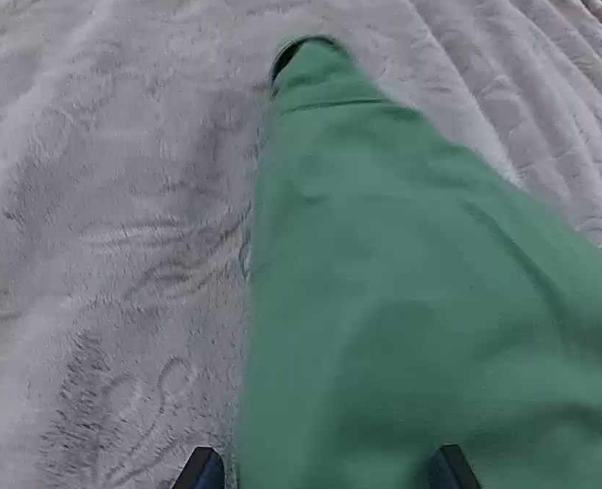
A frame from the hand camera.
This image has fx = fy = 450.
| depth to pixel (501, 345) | 120 mm. |
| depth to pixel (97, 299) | 142 mm. |
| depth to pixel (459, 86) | 262 mm. |
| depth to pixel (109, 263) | 150 mm. |
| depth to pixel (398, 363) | 110 mm. |
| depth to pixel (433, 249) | 130 mm. |
